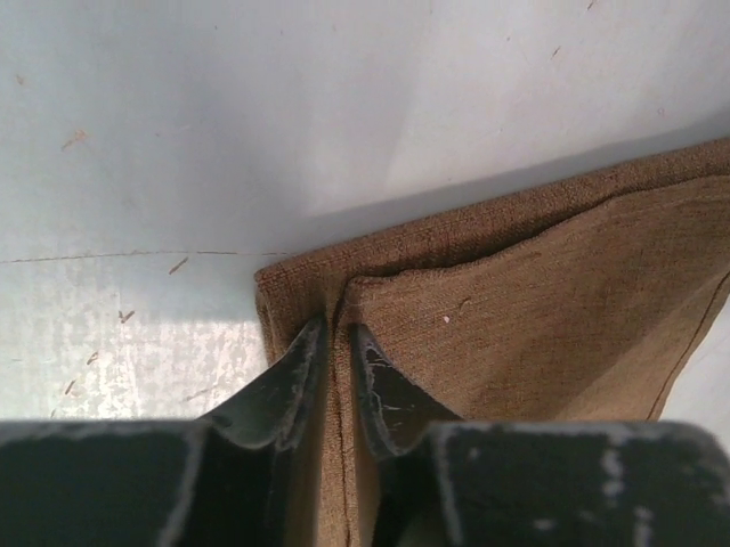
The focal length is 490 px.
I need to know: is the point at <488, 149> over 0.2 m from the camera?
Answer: No.
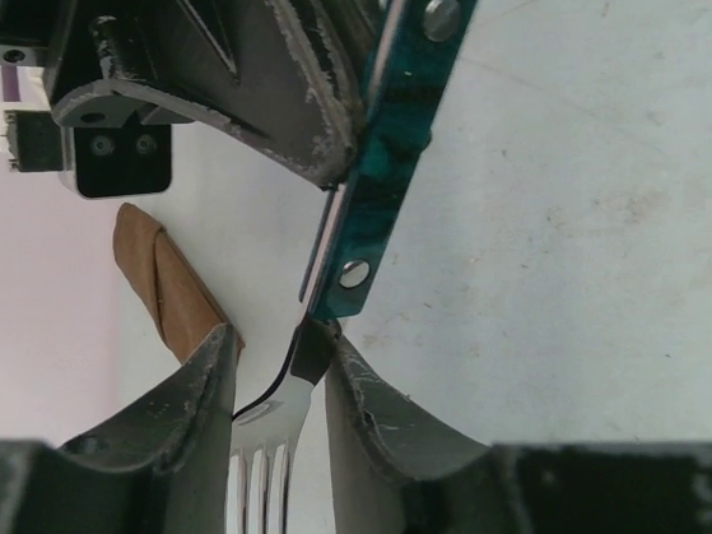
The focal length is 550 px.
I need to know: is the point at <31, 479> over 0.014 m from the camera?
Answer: Yes.
